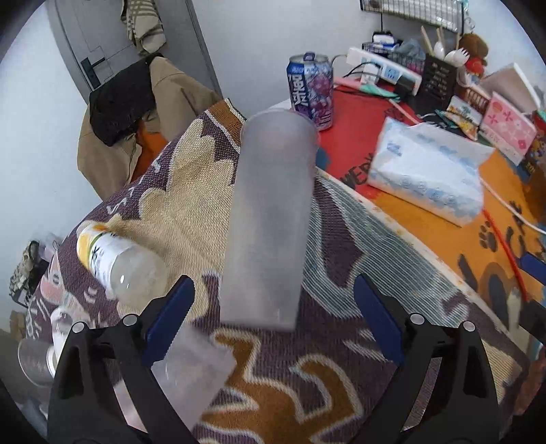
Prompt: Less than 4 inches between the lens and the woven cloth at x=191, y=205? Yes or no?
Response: no

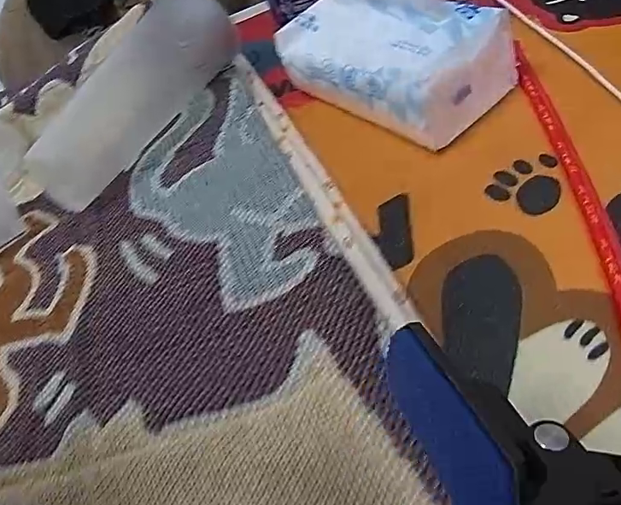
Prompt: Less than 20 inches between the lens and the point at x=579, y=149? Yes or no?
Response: yes

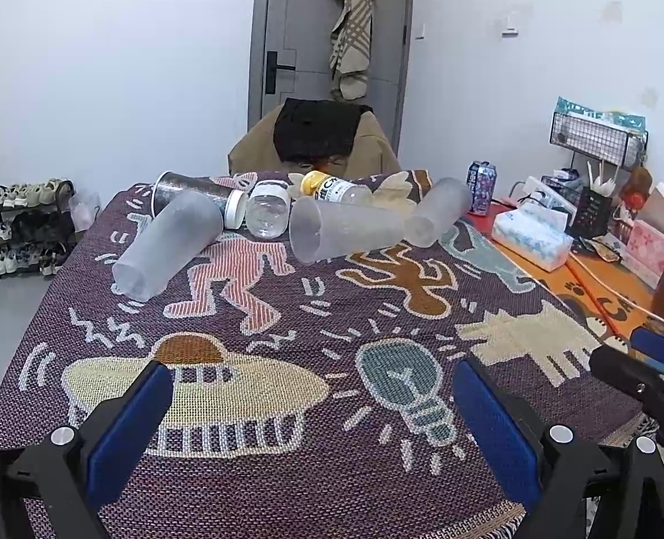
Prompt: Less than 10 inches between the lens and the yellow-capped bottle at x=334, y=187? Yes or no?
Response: no

